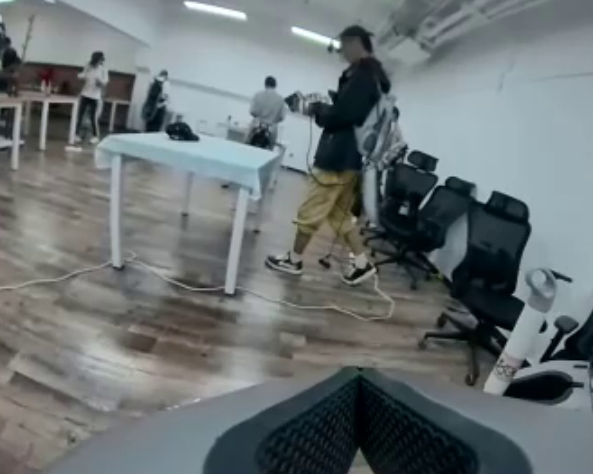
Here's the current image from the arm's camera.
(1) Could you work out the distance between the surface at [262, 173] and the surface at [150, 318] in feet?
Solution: 3.0 ft.
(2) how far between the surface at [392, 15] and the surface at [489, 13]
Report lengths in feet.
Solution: 4.9 ft.
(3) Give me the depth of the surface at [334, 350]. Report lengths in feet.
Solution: 4.4 ft.
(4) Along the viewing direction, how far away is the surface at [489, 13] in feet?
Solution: 5.7 ft.
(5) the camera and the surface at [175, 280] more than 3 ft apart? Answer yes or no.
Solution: Yes.
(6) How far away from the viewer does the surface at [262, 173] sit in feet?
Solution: 4.9 ft.
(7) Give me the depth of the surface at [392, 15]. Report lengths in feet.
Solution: 9.4 ft.
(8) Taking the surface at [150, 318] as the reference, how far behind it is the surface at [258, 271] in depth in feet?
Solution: 2.2 ft.
